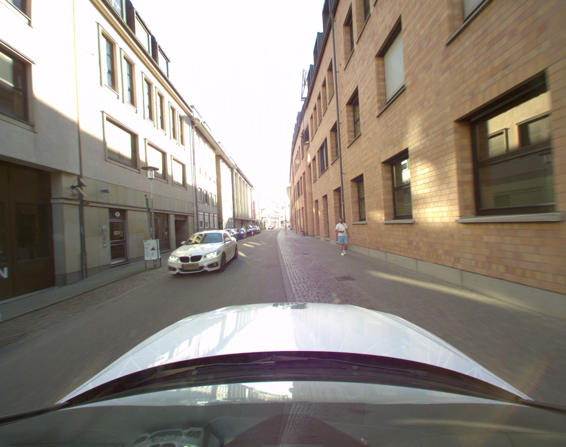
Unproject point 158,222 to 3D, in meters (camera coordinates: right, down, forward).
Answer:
(-8.50, 0.04, 13.98)

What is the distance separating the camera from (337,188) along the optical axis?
1279cm

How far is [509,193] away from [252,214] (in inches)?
2180

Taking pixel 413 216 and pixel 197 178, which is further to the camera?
pixel 197 178

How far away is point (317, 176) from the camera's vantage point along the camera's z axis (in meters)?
17.8

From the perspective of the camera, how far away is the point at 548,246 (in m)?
3.06

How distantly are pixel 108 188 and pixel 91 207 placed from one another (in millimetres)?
1303

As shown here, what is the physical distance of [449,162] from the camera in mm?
4650

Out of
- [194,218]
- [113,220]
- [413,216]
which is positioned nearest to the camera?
[413,216]

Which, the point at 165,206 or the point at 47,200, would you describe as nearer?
the point at 47,200

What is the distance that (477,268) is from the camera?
13.6 feet

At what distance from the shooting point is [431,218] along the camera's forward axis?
5283 millimetres

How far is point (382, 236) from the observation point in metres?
7.70

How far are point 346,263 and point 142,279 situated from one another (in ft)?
23.1

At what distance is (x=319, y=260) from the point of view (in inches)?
352

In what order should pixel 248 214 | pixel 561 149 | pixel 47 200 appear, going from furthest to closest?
pixel 248 214
pixel 47 200
pixel 561 149

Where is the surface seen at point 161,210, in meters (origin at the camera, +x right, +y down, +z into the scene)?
(-8.37, -0.80, 14.17)

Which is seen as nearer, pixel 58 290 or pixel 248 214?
pixel 58 290

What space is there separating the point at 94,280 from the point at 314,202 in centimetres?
1564

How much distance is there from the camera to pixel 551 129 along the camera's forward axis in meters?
2.96

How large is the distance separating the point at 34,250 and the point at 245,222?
41071mm

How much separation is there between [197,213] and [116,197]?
10.1m

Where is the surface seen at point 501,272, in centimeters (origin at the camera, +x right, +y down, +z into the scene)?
(377, 87, 371)
